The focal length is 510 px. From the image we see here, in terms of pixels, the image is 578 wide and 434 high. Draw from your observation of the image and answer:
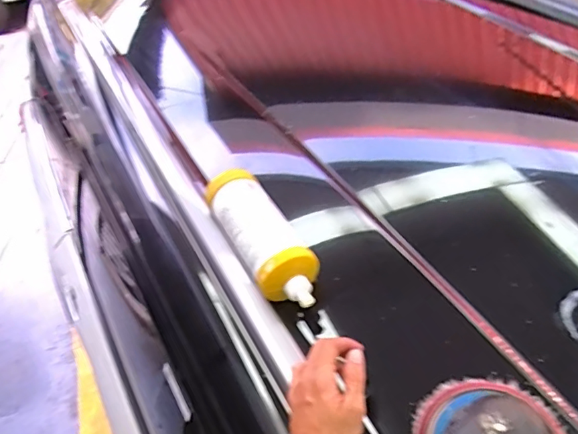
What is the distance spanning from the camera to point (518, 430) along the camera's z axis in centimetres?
43.2

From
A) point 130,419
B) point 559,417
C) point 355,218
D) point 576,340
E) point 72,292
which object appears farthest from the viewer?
point 355,218

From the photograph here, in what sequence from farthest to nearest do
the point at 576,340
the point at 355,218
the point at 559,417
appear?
the point at 355,218
the point at 576,340
the point at 559,417

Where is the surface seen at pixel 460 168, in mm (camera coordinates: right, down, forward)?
(836, -233, 2566)

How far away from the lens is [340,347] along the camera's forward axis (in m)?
0.56

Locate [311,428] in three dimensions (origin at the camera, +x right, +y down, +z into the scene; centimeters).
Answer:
(2.3, 21.3, 51.0)

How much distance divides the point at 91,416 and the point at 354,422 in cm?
221.9

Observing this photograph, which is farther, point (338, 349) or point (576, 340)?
point (576, 340)

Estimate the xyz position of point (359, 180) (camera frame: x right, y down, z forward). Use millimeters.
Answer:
(388, -202, 2879)

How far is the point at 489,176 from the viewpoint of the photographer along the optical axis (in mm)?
2632

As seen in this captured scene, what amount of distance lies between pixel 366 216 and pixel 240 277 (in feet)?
2.20

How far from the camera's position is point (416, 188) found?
8.558ft

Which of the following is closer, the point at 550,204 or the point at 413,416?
the point at 413,416

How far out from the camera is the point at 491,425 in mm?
433

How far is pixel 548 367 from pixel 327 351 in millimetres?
273

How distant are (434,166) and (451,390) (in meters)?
2.14

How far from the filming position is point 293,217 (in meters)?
2.68

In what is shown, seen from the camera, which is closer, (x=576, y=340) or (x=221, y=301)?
(x=576, y=340)

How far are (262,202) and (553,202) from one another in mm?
2327

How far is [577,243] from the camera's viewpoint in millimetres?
2022

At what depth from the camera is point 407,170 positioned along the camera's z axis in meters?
2.71

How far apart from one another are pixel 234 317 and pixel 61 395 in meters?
0.98

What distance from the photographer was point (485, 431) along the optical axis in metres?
0.43
